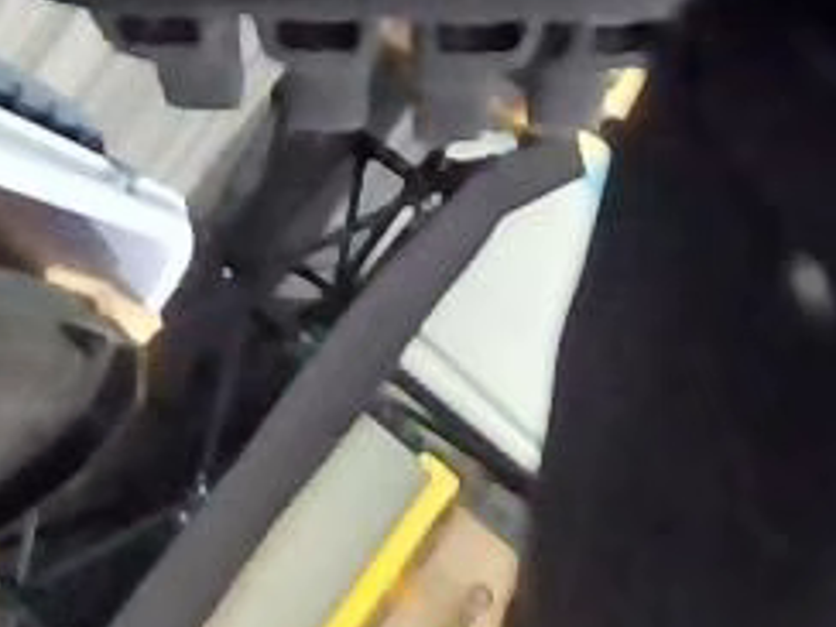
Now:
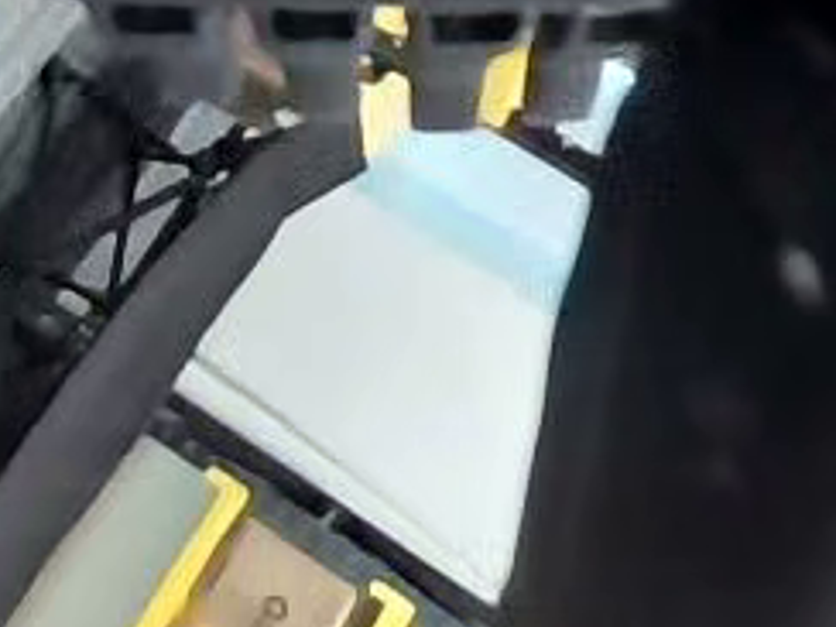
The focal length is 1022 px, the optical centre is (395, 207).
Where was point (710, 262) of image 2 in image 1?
on the gripper
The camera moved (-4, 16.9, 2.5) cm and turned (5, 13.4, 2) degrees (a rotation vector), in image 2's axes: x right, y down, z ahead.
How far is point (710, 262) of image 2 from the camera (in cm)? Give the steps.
Same point in image 1: it moves with the camera, so can't triangulate
Estimated depth ≈ 5.5 cm
